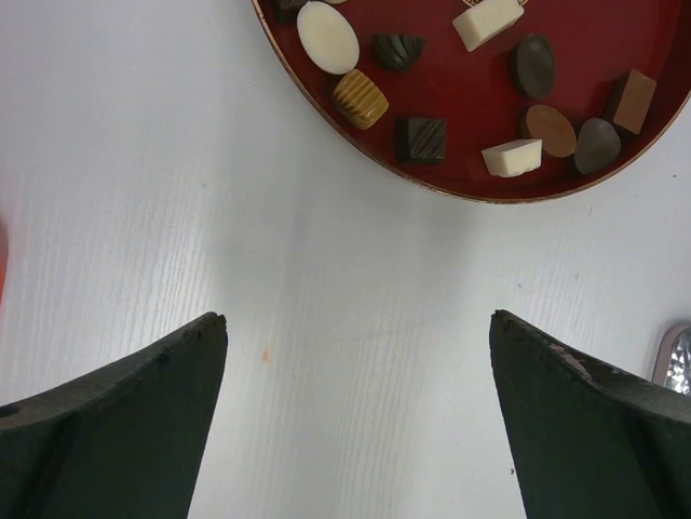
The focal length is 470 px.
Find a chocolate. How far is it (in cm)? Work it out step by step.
Pixel: (420, 132)
Endpoints: (395, 140), (445, 140)
Size in the image = 445 − 395 = 50 px
Physical size ≈ 2.8 cm
Distance from the camera = focal length × physical size / size in the image = 470 × 2.8 / 50 = 26.3 cm
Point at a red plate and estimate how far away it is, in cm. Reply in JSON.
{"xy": [611, 37], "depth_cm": 30.1}
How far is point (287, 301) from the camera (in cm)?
27.1
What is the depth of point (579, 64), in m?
0.297
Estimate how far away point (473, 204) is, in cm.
29.3
